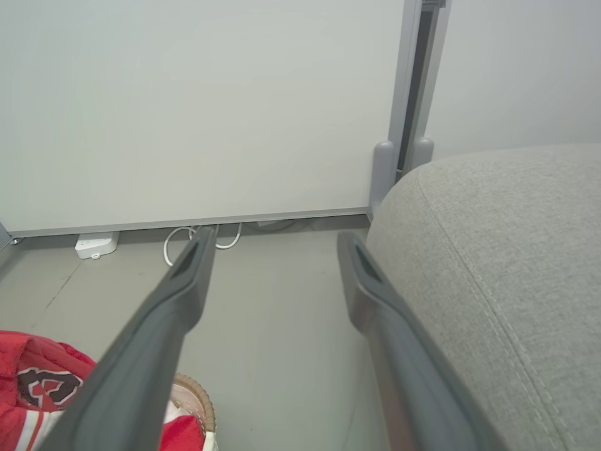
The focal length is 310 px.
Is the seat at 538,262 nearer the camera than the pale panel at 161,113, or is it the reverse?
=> The seat.
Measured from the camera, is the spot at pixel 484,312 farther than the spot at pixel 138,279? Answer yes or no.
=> No.
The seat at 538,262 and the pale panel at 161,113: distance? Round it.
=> Around 0.61 metres.
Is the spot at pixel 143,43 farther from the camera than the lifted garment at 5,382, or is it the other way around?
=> The spot at pixel 143,43.
